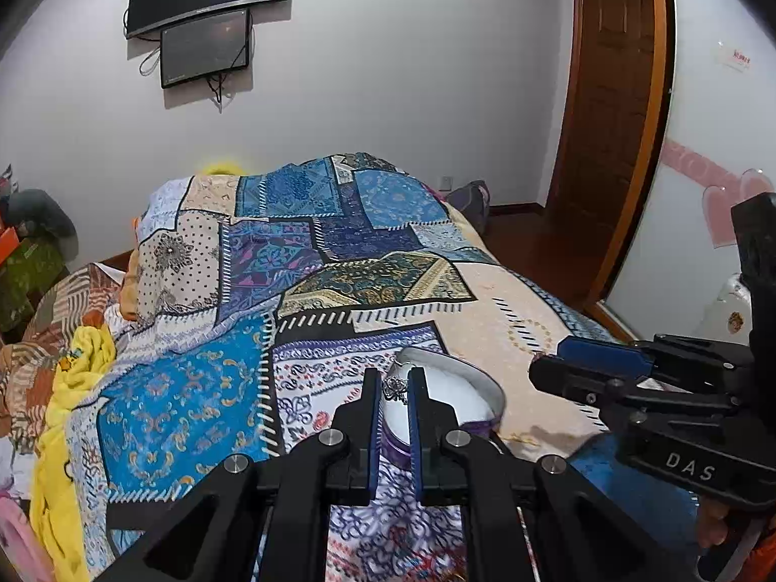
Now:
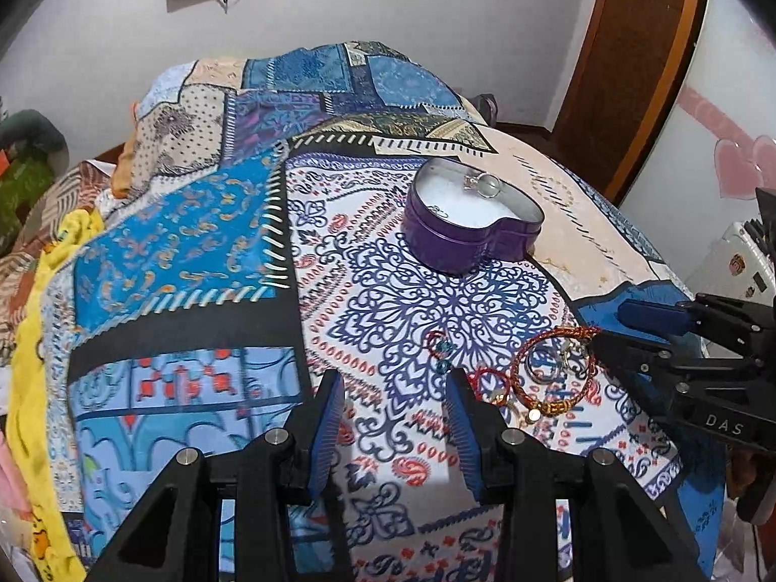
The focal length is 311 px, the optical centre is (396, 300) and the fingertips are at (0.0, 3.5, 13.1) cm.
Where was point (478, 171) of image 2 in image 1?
[446, 359]
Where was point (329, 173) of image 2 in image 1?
[311, 363]
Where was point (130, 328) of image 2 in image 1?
[163, 506]
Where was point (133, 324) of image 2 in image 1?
[165, 504]
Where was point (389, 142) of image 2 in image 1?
[367, 316]
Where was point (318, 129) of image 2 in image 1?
[300, 305]
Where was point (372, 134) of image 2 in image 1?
[351, 308]
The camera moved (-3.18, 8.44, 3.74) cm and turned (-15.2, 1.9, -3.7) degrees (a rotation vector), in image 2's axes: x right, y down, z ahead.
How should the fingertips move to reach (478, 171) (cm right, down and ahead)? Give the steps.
Match in image 1: (446, 359)
Lens distortion: too large to triangulate
Estimated depth: about 22.7 cm
Right of the camera: about 6.6 cm
Down from the camera: about -10.3 cm
From the fingertips = (right, down, depth) - fingertips = (6.6, -10.3, 22.7) - (0.0, 3.5, 13.1) = (6.6, -13.8, 9.6) cm
Would the fingertips close on that exact spot? no
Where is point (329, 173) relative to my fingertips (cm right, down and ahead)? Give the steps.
Match in image 1: (311, 363)
Lens distortion: too large to triangulate
Estimated depth: about 23.9 cm
Right of the camera: about -5.6 cm
Down from the camera: about -10.5 cm
From the fingertips = (right, down, depth) - fingertips = (-5.6, -10.5, 23.9) - (0.0, 3.5, 13.1) = (-5.6, -14.0, 10.8) cm
Would the fingertips close on that exact spot? no
